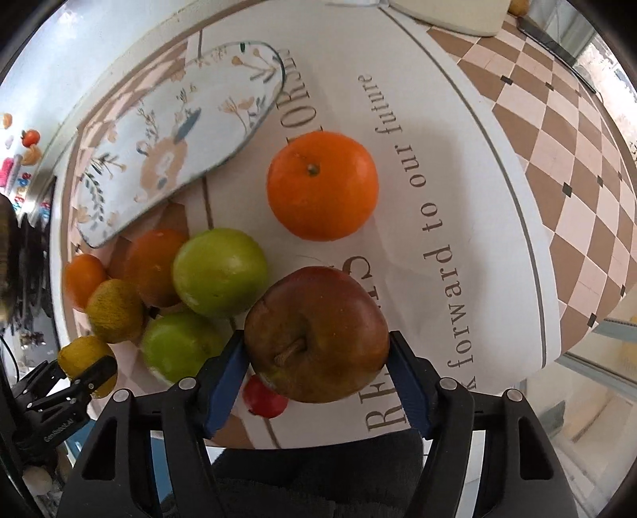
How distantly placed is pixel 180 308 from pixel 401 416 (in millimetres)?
183

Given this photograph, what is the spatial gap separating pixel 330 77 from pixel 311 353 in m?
0.20

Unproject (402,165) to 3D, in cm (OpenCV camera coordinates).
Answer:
(5.8, -7.1, 14.7)

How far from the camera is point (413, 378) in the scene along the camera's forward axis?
2.95 inches

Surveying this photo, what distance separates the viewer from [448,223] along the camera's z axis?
0.462 ft

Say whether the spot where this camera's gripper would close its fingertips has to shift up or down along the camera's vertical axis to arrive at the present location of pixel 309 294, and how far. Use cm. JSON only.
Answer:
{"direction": "up", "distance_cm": 2.8}

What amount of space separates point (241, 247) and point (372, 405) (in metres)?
0.13

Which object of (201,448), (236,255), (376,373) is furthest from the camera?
(236,255)

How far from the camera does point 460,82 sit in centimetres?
13.7

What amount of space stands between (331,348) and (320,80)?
200 mm

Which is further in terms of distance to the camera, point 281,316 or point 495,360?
point 495,360

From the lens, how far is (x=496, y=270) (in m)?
0.13

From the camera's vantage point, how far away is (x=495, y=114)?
0.432ft

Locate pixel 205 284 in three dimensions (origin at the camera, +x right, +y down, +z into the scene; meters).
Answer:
(-0.056, 0.007, 0.115)

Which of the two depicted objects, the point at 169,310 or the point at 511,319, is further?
the point at 169,310

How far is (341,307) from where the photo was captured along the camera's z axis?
3.47 inches

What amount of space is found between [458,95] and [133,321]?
326 mm

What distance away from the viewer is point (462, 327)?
0.450 ft

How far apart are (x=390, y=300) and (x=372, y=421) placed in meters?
0.09

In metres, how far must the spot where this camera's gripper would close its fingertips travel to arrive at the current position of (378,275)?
0.05

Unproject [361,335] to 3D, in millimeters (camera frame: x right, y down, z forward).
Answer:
(16, 23, 86)

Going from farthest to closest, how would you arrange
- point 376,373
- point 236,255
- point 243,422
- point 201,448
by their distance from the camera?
1. point 243,422
2. point 236,255
3. point 376,373
4. point 201,448

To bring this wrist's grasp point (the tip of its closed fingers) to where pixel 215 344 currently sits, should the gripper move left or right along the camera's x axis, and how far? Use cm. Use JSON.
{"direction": "left", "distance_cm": 6.5}

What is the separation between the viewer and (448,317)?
0.14 m

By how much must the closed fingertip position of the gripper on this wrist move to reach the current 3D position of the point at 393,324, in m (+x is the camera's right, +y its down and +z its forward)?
(0.047, -0.003, 0.017)

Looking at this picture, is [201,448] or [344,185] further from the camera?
[344,185]

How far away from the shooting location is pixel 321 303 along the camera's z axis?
8.9 centimetres
